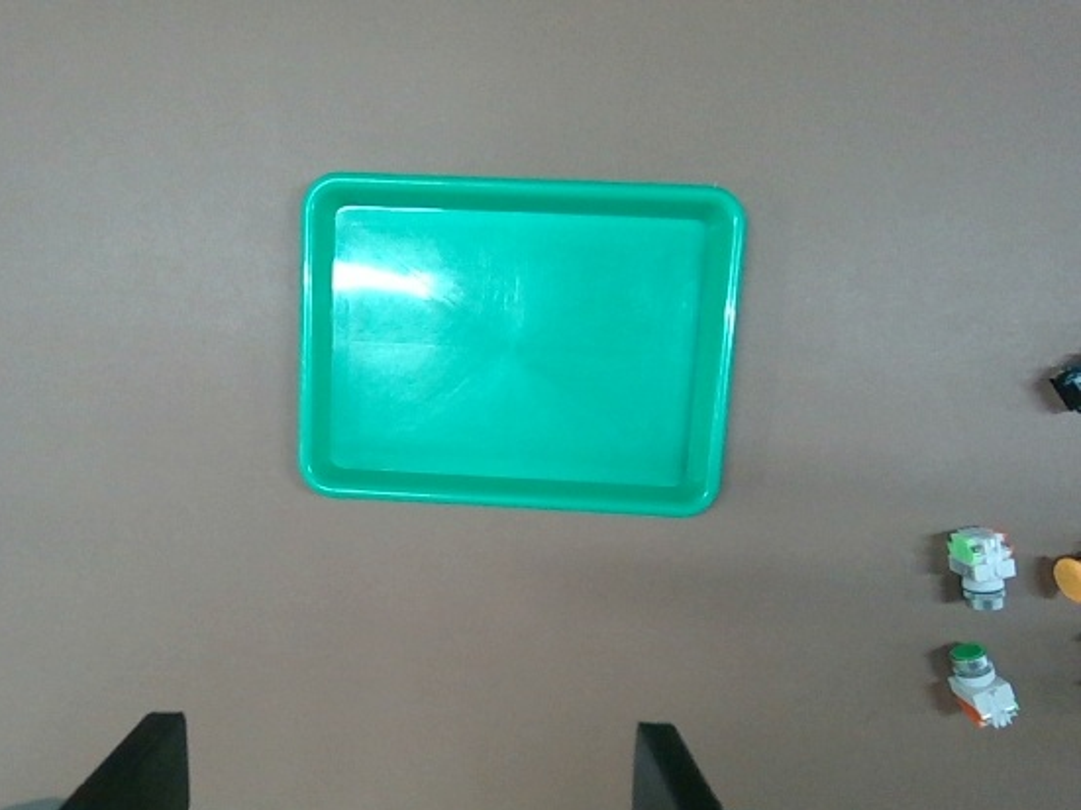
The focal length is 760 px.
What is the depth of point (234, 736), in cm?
68.8
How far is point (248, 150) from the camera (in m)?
0.602
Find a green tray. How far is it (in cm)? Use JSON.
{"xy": [522, 342], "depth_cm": 61.6}
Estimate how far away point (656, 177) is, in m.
0.590
